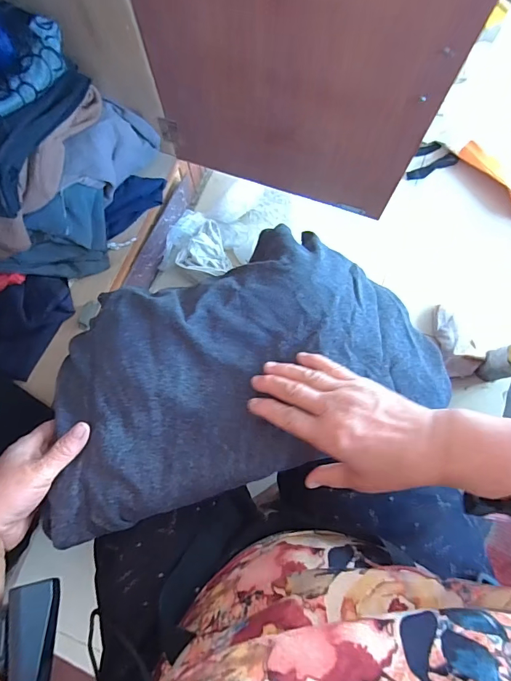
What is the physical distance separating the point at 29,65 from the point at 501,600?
784mm

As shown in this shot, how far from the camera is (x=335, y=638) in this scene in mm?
226

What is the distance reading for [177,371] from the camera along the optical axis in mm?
392

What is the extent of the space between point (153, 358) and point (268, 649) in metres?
0.25

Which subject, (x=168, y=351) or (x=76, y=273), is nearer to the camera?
(x=168, y=351)

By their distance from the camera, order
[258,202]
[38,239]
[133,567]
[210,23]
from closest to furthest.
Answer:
[133,567] → [210,23] → [38,239] → [258,202]

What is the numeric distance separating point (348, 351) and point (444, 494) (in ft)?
0.53

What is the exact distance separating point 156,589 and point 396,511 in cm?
22.5

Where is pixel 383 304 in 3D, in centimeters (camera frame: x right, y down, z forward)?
(13.6, -3.8, 43.2)

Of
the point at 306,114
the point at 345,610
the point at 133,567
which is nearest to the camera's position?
the point at 345,610

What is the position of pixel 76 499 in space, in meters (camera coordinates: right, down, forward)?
(-0.156, 0.137, 0.352)

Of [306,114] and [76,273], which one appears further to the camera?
[76,273]

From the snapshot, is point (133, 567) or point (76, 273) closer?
point (133, 567)

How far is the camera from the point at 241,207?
0.89 metres

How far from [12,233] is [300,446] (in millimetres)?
574

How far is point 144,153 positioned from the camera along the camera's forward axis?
758mm

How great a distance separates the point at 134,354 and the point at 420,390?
283 millimetres

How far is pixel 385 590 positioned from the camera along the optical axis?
10.76 inches

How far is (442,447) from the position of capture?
0.29 meters

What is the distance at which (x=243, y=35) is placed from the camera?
0.51 metres

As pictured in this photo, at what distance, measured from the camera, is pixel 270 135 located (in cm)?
66.8

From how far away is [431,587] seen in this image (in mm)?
271

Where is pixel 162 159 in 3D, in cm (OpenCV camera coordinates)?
(-18.0, -34.9, 78.5)
